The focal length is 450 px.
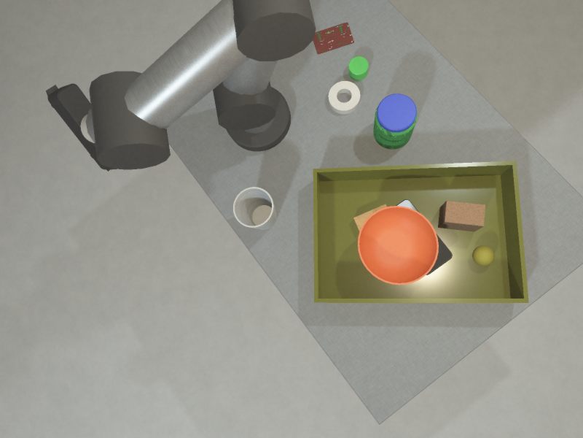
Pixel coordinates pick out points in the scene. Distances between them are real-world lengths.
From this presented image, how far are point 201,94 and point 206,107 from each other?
36.8cm

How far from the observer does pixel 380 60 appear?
0.997 meters

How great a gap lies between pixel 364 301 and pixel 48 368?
62.93 inches

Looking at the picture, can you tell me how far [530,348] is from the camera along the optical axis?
5.356 feet

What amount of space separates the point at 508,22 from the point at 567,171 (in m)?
0.652

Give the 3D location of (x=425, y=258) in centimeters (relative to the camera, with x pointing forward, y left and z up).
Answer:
(84.7, -24.9, -7.3)

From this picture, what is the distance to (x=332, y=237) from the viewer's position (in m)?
0.942

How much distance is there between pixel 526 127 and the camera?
1768 millimetres

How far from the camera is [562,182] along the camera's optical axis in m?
0.901

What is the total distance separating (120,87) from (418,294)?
652 millimetres

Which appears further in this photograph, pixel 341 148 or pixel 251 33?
pixel 341 148

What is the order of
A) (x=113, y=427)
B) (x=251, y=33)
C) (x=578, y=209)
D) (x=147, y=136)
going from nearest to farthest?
(x=251, y=33)
(x=147, y=136)
(x=578, y=209)
(x=113, y=427)

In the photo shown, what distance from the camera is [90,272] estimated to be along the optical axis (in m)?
1.916

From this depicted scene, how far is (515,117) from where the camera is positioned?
5.842ft

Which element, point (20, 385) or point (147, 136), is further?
point (20, 385)

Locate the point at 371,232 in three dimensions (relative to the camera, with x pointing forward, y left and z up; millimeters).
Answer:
(868, -153, -26)

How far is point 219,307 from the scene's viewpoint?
1.814m

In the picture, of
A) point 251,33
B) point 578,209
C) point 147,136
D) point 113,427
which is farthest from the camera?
point 113,427

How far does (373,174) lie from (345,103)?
0.176 metres

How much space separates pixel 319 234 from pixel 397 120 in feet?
0.884

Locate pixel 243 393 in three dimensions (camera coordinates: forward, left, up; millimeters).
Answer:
(1745, 183, -667)

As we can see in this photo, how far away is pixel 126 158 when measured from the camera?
715 millimetres
